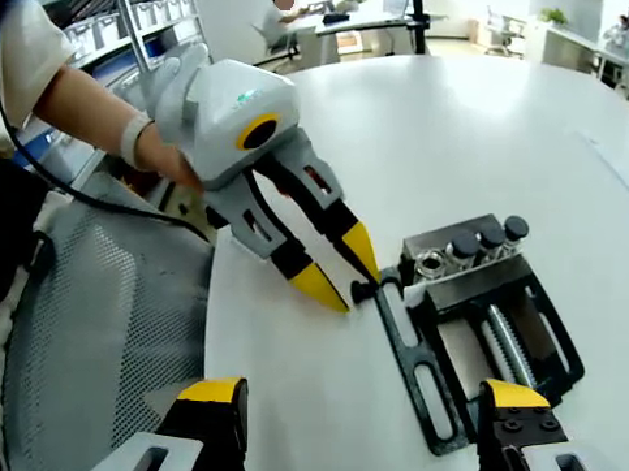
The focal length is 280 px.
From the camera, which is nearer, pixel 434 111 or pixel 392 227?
pixel 392 227

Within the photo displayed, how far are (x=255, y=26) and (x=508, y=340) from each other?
12.616ft

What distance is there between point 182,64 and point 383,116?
1.111 feet

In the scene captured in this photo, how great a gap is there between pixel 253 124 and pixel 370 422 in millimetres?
196

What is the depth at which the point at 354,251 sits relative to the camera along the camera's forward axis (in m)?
0.199

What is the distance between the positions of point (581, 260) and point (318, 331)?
260 mm

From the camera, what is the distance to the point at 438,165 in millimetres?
294

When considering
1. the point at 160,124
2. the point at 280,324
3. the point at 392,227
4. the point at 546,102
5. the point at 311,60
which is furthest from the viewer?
the point at 311,60

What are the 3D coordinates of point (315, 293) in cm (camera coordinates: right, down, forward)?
(0.1, 4.1, 19.2)

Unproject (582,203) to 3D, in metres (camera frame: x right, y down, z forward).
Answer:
(0.309, -0.045, 0.208)

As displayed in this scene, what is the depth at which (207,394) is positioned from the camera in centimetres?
11.8

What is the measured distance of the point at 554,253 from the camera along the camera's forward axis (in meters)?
0.187

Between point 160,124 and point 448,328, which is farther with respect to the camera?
point 448,328

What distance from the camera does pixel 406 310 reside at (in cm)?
19.9

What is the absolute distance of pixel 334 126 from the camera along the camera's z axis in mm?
396

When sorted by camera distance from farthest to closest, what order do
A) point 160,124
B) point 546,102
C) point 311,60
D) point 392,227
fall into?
point 311,60, point 546,102, point 392,227, point 160,124

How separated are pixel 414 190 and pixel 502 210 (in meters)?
0.096

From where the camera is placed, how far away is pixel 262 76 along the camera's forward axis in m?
0.127

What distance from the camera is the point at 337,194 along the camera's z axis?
201 millimetres

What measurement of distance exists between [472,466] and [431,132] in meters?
0.384

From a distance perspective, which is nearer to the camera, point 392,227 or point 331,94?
point 392,227

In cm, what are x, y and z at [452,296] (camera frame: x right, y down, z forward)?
(8.5, 3.8, 15.4)

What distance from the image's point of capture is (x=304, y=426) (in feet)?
0.533
